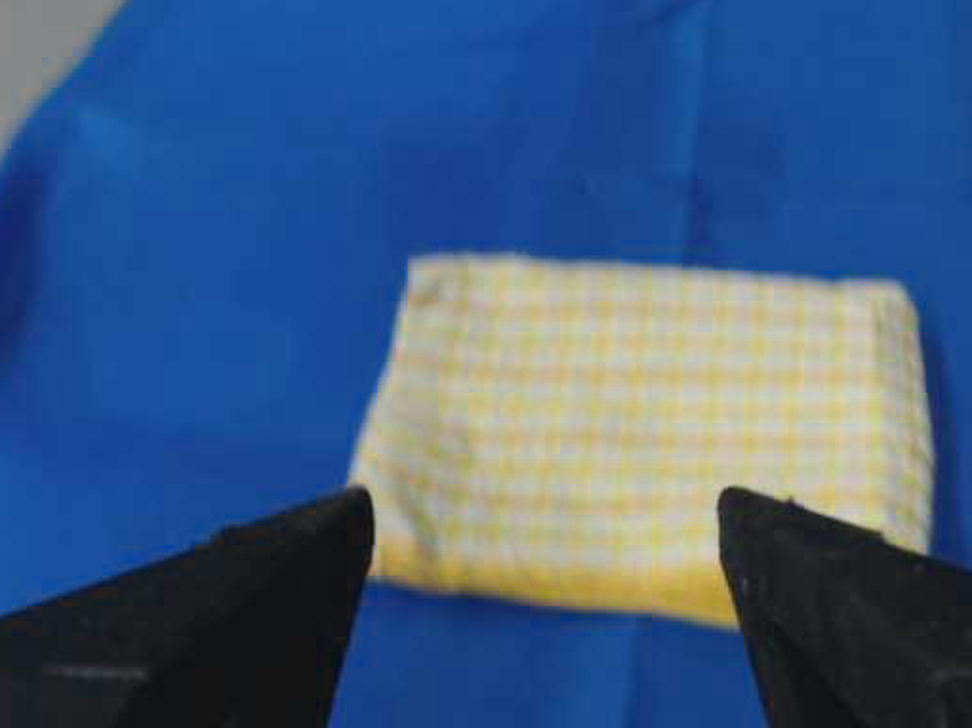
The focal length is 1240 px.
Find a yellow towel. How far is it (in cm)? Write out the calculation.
Position in the image: (567, 410)
Edges: (364, 423), (931, 461)
Size in the image = √((931 - 364)² + (461 - 423)²) = 568 px
True size ≈ 18.2 cm
Distance from the camera = focal length · true size / size in the image = 1240 · 18.2 / 568 = 39.7 cm
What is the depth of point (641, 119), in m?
0.514
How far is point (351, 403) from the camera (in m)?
0.432
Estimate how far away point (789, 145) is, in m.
0.505
